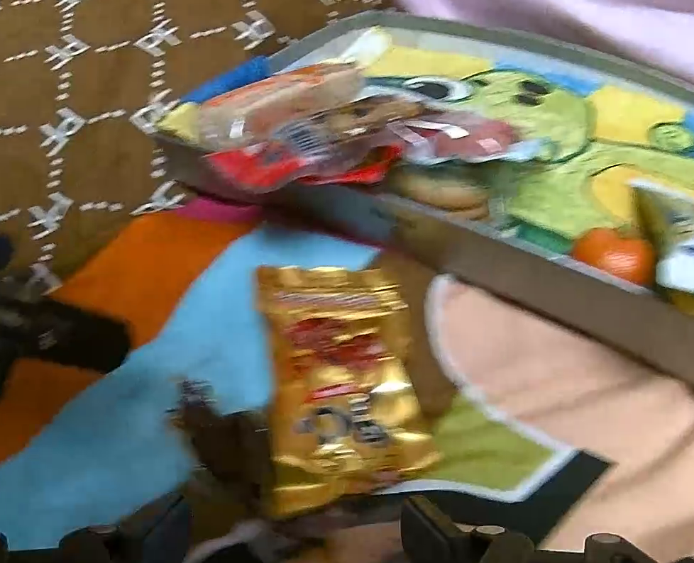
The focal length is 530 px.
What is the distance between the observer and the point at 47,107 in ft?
1.043

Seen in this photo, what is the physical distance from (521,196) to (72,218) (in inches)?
9.94

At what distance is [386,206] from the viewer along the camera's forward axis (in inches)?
8.75

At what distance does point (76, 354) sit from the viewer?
0.430 feet

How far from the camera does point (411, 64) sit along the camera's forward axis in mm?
405

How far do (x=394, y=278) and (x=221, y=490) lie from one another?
114 millimetres

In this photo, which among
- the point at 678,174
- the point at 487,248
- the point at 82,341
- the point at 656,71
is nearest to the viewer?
the point at 82,341

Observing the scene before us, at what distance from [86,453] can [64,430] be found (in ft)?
0.052

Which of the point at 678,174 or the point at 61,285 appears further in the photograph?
the point at 678,174

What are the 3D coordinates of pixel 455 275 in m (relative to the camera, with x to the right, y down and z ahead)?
(0.047, -0.003, 0.229)

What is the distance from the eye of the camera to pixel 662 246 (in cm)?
16.7

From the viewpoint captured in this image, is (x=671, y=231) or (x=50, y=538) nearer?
(x=50, y=538)

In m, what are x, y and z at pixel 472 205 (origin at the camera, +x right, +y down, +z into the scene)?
(0.056, -0.035, 0.233)

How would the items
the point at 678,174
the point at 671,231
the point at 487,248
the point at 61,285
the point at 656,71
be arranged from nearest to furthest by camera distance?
the point at 671,231 < the point at 487,248 < the point at 61,285 < the point at 678,174 < the point at 656,71

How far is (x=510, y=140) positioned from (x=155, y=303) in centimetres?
18.2

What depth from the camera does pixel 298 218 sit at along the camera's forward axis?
26.0 centimetres

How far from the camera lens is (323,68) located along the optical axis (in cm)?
32.3

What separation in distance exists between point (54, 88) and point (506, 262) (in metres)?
0.321

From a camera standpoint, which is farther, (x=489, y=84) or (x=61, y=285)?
(x=489, y=84)

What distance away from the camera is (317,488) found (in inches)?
6.48

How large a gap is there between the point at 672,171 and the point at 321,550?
11.62 inches

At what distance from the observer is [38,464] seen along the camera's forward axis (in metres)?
0.167

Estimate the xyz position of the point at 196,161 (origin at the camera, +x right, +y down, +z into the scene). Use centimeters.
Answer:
(-8.2, -6.9, 28.5)
